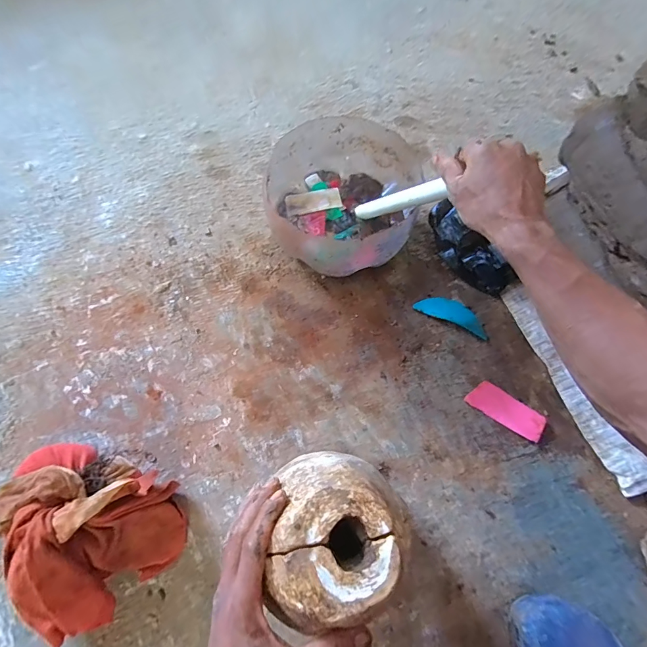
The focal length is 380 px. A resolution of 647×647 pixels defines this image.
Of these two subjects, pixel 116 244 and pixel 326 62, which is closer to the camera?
pixel 116 244

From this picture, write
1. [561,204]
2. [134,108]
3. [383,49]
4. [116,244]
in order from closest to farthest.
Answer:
1. [561,204]
2. [116,244]
3. [134,108]
4. [383,49]

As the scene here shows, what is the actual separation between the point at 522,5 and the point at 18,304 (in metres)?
1.293

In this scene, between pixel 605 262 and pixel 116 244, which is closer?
pixel 605 262

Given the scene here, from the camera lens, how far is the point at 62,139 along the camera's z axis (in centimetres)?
74.5

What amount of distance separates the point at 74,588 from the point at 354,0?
4.005 ft

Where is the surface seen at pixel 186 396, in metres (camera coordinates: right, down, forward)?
(-0.204, 0.108, 0.570)

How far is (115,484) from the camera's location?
425 millimetres

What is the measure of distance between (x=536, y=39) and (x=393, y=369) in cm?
89.9

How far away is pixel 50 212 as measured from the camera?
68.6cm

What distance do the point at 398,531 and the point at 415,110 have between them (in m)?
0.796

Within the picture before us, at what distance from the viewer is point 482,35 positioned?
0.902 metres

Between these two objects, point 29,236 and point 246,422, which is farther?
point 29,236

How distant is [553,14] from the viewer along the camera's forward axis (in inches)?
37.39

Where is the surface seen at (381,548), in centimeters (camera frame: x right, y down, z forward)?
(4.7, 18.3, 31.1)

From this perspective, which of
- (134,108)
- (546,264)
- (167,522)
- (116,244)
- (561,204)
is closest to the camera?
(546,264)

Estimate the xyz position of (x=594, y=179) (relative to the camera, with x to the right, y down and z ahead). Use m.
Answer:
(0.347, -0.185, 0.489)

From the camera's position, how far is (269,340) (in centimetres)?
60.4

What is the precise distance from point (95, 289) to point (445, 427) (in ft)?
1.953

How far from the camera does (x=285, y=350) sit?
0.599 metres

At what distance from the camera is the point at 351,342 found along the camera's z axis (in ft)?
1.988

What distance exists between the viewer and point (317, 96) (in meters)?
0.810

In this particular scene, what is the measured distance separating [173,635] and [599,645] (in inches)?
19.29
